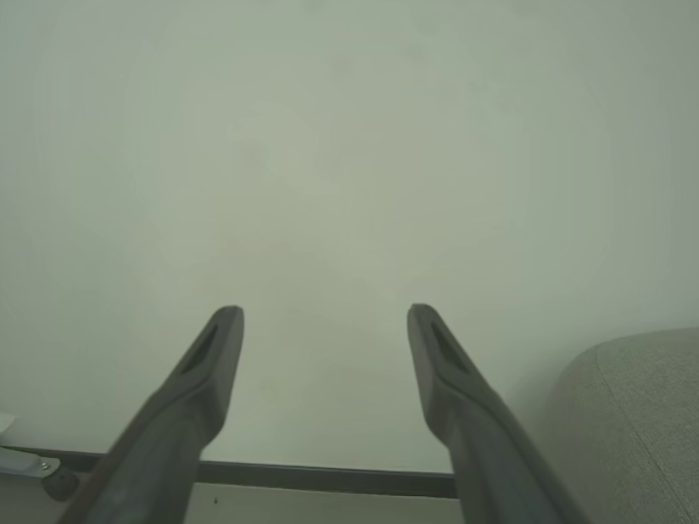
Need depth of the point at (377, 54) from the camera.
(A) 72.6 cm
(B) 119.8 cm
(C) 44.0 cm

C

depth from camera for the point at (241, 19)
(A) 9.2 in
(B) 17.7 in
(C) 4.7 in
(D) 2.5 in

B

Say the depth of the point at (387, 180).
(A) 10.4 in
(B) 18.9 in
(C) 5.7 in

B

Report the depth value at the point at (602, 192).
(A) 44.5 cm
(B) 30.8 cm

A

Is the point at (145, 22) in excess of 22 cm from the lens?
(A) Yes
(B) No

A

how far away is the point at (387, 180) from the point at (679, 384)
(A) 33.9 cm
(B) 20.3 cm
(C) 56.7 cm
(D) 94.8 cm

A

